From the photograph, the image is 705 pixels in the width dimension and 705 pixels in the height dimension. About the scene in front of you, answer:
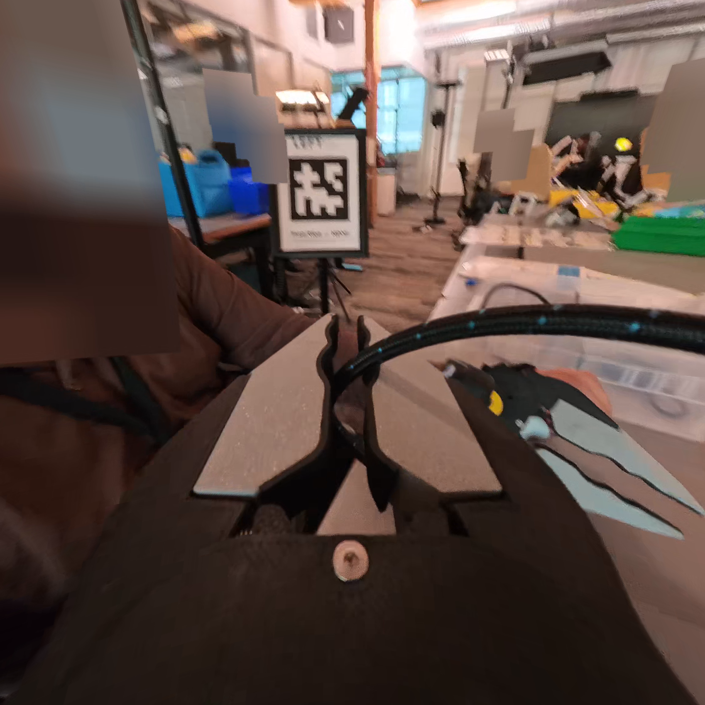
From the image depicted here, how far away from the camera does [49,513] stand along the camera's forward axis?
222 millimetres

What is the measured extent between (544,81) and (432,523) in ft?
5.957

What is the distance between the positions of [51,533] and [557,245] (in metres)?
1.324

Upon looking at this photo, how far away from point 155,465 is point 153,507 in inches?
0.41

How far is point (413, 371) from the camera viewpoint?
99 mm

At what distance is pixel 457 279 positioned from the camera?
2.616 ft

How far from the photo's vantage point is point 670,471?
31.5 cm

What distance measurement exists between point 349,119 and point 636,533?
8.593 feet

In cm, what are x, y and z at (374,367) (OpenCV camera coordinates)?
(0.7, 0.5, 10.1)

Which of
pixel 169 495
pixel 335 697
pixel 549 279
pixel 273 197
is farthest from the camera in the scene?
pixel 273 197

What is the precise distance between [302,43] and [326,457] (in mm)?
6712

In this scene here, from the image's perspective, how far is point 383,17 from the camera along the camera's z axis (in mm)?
4612

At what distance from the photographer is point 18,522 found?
8.19 inches

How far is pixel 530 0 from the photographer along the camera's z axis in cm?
436.4

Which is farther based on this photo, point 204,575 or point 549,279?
point 549,279

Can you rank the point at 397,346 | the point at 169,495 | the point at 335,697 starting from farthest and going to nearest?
the point at 397,346 → the point at 169,495 → the point at 335,697

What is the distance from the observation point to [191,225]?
1224 millimetres

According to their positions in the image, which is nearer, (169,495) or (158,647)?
(158,647)

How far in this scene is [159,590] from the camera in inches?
1.83

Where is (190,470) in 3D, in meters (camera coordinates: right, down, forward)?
(-0.035, 0.026, 0.068)

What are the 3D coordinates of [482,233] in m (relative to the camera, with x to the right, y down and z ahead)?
(0.516, -0.472, 1.227)

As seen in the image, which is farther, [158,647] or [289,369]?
[289,369]

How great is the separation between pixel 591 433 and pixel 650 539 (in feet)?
0.382
